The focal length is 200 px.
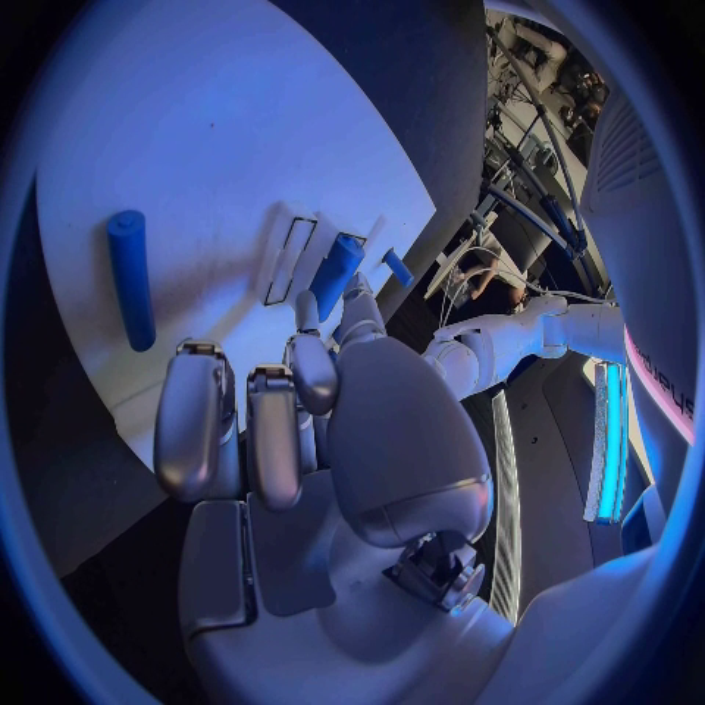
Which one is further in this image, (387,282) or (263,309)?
(387,282)

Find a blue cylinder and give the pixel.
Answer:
(131, 275)

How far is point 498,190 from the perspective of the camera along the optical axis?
42.1cm

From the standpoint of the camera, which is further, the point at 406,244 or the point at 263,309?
the point at 406,244

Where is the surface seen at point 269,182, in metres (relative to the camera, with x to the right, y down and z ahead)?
(-0.038, -0.067, 0.079)

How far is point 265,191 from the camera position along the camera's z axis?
81 millimetres

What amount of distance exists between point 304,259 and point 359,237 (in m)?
0.05

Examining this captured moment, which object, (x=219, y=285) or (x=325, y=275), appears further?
(x=325, y=275)

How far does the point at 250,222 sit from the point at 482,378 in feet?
1.25

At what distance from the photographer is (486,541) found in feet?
3.84

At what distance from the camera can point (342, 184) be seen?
0.376 ft

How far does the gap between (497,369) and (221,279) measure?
0.41m

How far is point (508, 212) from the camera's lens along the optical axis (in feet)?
3.11

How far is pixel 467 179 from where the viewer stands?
279 millimetres

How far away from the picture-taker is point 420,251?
393mm

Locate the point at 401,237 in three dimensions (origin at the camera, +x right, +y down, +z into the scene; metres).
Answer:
(0.074, -0.126, 0.247)

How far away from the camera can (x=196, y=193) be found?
56mm

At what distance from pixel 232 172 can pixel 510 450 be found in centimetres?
293.5
